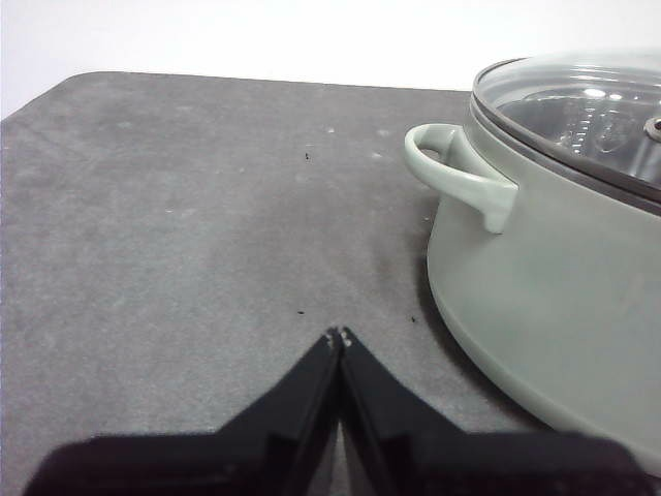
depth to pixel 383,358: 274 mm
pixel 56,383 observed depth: 246 mm
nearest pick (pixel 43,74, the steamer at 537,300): the steamer at 537,300
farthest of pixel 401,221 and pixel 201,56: pixel 201,56
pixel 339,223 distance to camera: 392 mm
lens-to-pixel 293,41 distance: 702 mm
